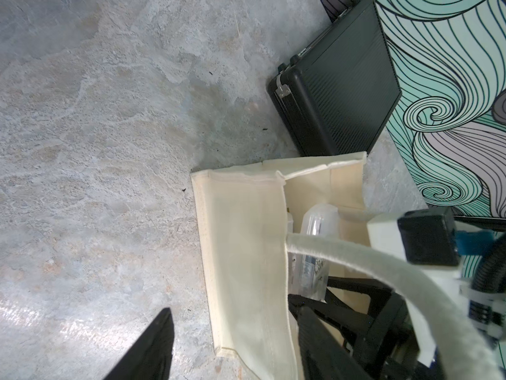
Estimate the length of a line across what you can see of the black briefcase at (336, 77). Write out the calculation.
Physical size ≈ 20.7 cm
Endpoints: (316, 39), (372, 145)
Size in the image = √((372 - 316)² + (145 - 39)²) = 120 px
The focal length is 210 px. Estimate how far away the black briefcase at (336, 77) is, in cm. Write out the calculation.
Depth = focal length · physical size / size in the image = 210 · 20.7 / 120 = 36.2 cm
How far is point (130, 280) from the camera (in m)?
0.237
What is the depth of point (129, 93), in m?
0.237
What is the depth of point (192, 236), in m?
0.275
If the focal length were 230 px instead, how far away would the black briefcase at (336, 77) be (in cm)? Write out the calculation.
Depth = focal length · physical size / size in the image = 230 · 20.7 / 120 = 39.7 cm
